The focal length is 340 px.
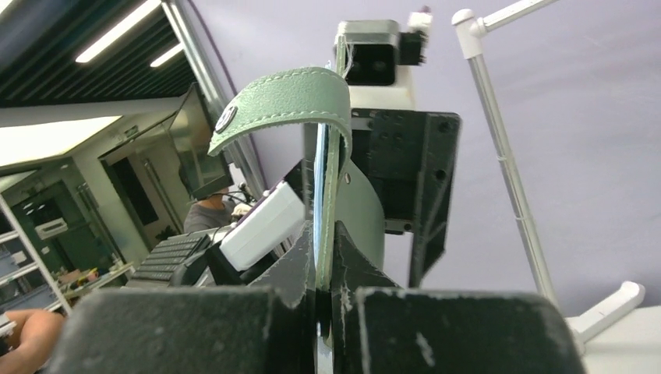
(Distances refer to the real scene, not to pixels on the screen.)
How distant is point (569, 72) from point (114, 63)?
4074 mm

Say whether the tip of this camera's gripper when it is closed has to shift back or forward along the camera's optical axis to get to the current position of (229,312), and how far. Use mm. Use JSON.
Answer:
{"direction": "back", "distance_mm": 117}

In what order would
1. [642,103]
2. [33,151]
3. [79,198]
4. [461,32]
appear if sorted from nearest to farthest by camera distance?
[461,32] → [642,103] → [33,151] → [79,198]

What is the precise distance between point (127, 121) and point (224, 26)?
16.608 feet

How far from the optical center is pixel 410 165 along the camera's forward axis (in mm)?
244

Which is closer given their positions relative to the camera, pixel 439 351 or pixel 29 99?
pixel 439 351

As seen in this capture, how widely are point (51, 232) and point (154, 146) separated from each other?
1.856 metres

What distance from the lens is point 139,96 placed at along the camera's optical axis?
447.6 cm

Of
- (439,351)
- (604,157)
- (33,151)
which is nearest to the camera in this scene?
(439,351)

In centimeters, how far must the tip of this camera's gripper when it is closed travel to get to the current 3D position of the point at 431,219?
9.1

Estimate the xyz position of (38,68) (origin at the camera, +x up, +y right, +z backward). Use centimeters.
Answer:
(105.6, -255.3, -293.8)

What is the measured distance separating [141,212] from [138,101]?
171.7 centimetres

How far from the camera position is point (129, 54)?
11.253ft

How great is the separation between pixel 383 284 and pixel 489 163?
24.70 inches

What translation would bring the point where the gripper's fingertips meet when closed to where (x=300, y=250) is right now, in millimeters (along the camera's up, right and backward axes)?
(-3, -7, 44)

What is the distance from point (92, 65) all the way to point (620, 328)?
4.200 metres

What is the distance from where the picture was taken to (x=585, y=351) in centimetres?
54.9

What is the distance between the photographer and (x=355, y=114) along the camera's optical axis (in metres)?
0.254

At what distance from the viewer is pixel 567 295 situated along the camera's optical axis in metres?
0.655

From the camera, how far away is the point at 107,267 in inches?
195.41

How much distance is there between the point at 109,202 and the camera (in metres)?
5.049

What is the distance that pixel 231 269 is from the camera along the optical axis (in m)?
0.472

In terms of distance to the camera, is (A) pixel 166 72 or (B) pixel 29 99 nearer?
(B) pixel 29 99

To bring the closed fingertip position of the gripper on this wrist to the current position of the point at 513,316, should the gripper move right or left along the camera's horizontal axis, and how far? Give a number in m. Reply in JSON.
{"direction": "right", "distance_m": 0.019}

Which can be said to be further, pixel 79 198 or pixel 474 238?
pixel 79 198

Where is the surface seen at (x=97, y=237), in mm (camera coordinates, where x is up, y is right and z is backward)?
(-735, -3462, -5007)

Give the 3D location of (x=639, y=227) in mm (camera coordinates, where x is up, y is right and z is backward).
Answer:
(-69, 542, -583)
